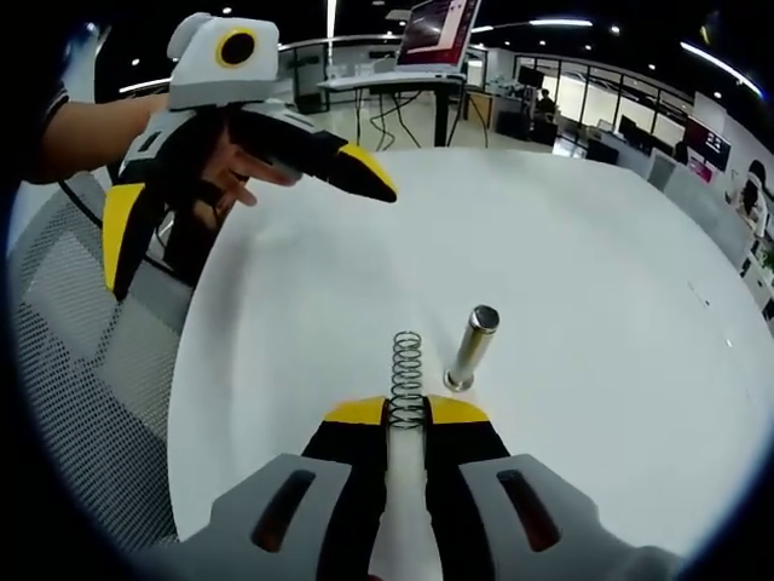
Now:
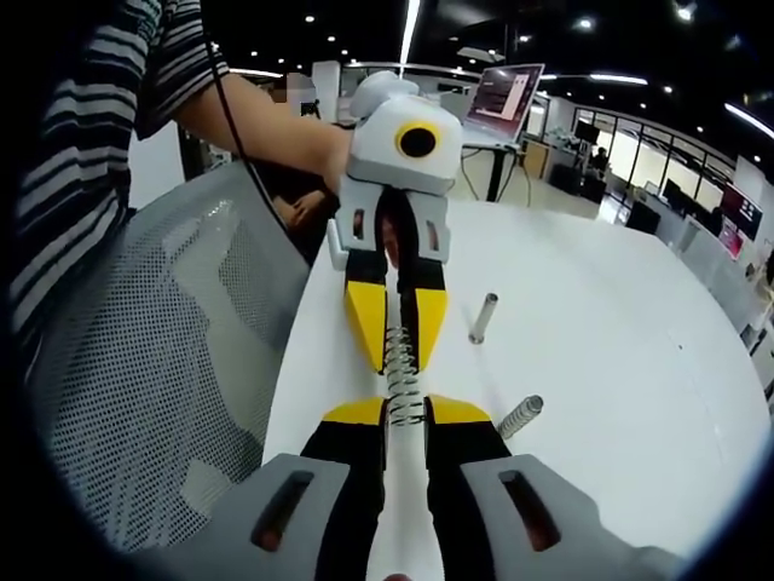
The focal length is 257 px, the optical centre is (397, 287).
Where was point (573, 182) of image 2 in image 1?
[523, 127]
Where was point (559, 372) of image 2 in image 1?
[600, 393]
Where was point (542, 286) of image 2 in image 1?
[538, 245]
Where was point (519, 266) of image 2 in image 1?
[498, 221]
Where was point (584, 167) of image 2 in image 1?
[531, 112]
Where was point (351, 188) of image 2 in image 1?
moved
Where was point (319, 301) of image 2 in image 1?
[198, 346]
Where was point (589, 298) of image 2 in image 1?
[601, 252]
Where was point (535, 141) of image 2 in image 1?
[476, 91]
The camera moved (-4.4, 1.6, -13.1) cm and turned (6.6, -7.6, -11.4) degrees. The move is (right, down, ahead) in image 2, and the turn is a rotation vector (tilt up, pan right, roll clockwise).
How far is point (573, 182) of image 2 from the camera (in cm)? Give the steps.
Match in image 1: (523, 127)
Lens distortion: too large to triangulate
Estimated depth ~ 368.6 cm
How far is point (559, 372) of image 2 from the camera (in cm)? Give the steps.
Match in image 1: (600, 393)
Lens distortion: too large to triangulate
Estimated depth ~ 21.8 cm
